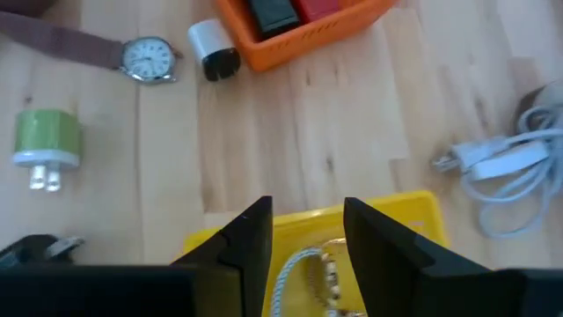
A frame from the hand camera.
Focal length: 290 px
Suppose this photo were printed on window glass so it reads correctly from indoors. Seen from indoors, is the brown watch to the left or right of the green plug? right
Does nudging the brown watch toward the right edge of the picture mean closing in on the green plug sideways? no
